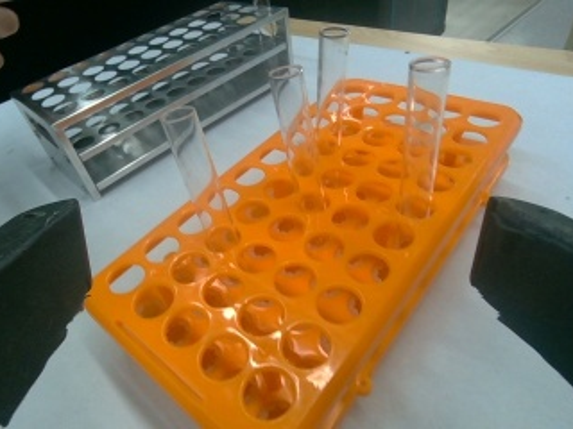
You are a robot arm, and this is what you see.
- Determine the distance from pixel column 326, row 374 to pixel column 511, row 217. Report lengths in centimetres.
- 8.7 centimetres
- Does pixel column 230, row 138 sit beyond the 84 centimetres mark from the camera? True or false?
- false
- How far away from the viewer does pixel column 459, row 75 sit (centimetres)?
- 38.3 centimetres
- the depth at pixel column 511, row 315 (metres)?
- 0.082 metres
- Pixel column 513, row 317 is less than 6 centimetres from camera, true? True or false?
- false
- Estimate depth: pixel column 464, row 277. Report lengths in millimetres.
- 220 millimetres
